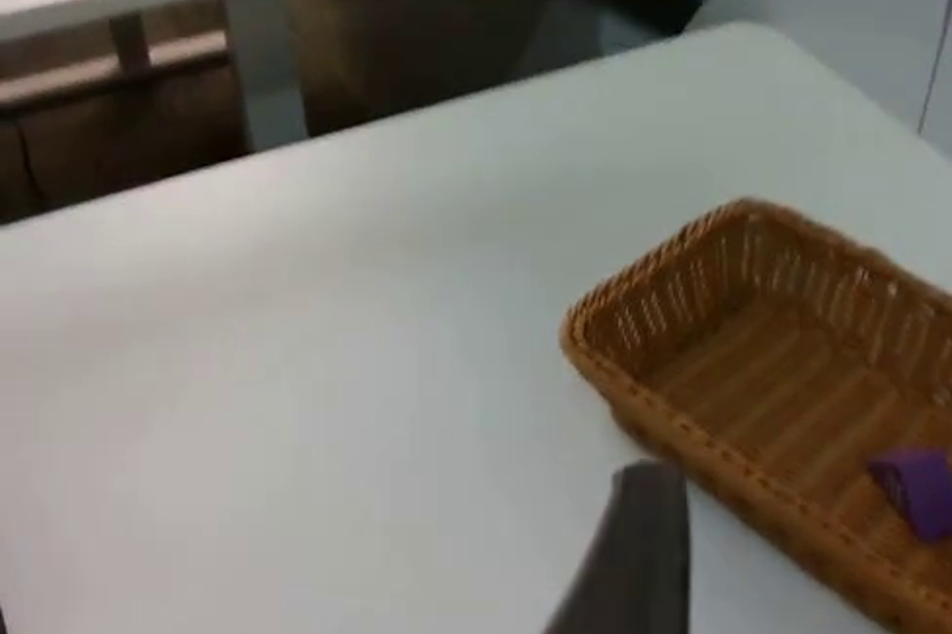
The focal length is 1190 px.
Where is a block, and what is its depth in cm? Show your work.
Pixel: (917, 480)
Edges: (902, 450), (938, 539)
Size in the image = √((938 − 902)² + (539 − 450)²) = 96 px
Actual size ≈ 5.0 cm
Depth = focal length × actual size ÷ size in the image = 1190 × 5.0 ÷ 96 = 62.0 cm
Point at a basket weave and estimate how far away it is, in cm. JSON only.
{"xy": [765, 350], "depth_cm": 75.6}
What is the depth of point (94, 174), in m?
2.17
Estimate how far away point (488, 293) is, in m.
0.80
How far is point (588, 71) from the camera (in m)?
1.03
